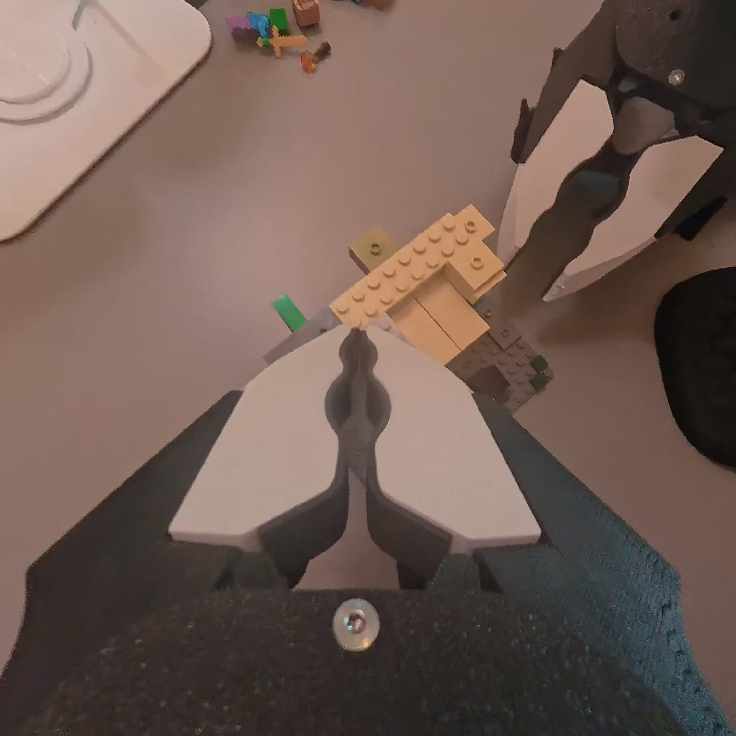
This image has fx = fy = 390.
**Question:** Which is nearer in depth, the surface at x=496, y=408 or the surface at x=664, y=413?
**Answer:** Pretty sure it's the surface at x=496, y=408.

**Question:** Camera-to-surface at x=376, y=628 range, in inches? Roughly is fine.
**Answer:** I'd say 2 inches.

**Question:** From this vantage point, how far off is the surface at x=619, y=62, in inches? Roughly is fine.
**Answer:** Approximately 7 inches.

**Question:** Identify the one closer to the camera: the surface at x=135, y=512 or the surface at x=427, y=193.
**Answer:** Pretty sure it's the surface at x=135, y=512.

**Question:** The surface at x=619, y=62 is how far from the surface at x=135, y=512, in inches? Roughly is fine.
**Answer:** Somewhere around 10 inches.

**Question:** So is the surface at x=449, y=543 further from the camera than 1.6 inches, would you say? Answer yes or no.
**Answer:** Yes.

